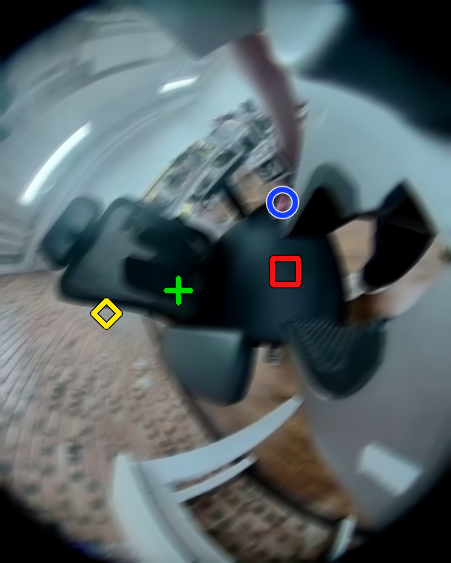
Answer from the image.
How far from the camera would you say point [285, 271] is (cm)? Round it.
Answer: 31
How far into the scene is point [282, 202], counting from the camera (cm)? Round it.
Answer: 37
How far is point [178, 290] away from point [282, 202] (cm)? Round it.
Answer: 47
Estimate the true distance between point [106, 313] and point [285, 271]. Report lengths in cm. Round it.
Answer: 240
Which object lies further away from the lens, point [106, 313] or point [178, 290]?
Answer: point [106, 313]
